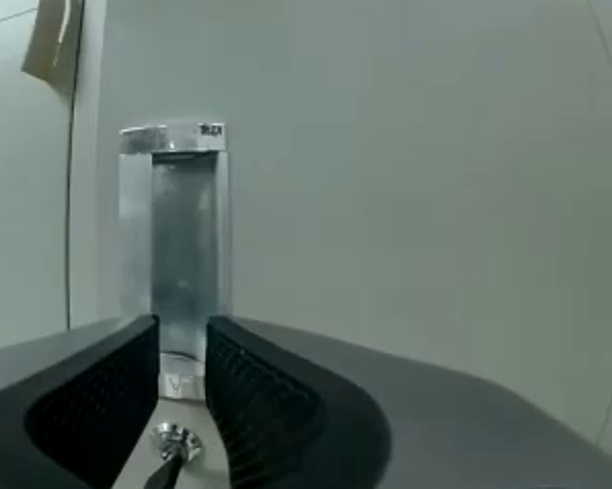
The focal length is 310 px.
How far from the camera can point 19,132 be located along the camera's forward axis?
113 millimetres

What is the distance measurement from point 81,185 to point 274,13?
0.411ft

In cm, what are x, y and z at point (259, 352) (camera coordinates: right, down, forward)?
(-1.1, 2.9, 8.5)

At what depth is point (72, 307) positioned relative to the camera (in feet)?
0.417

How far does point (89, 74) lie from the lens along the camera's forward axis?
11.4 centimetres

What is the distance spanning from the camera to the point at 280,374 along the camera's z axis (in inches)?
2.96

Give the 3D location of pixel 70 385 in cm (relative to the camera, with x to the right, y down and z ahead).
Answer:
(-4.6, 3.3, 5.3)

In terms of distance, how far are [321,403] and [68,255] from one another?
0.437ft

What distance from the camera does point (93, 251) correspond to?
0.407 ft

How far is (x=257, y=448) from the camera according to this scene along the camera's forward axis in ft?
0.269

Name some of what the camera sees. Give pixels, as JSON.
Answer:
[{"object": "key", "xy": [163, 473]}, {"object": "metal handle", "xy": [171, 224]}]

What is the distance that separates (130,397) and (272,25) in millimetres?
153

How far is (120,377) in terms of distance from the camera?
7.8 cm

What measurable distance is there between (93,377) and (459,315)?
0.152 metres

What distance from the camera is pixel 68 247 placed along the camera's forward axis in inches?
4.89

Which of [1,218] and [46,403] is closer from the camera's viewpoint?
[46,403]
